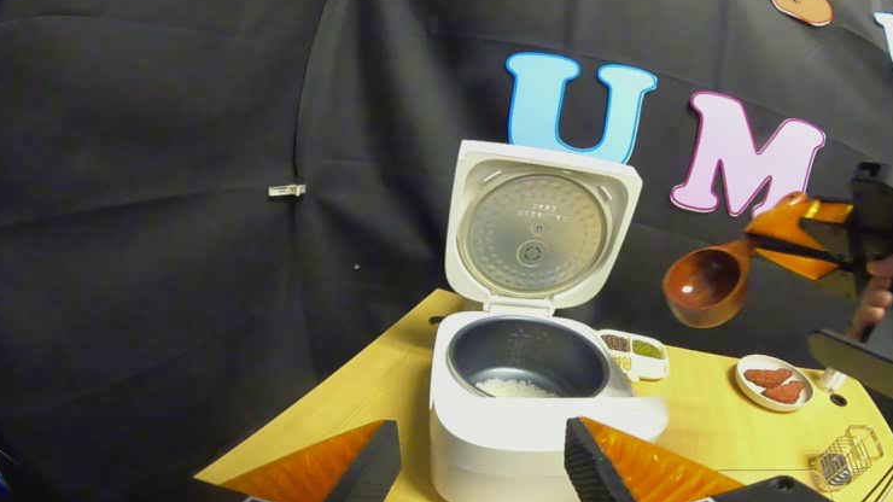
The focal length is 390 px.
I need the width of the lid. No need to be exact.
24 centimetres
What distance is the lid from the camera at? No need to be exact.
48 centimetres
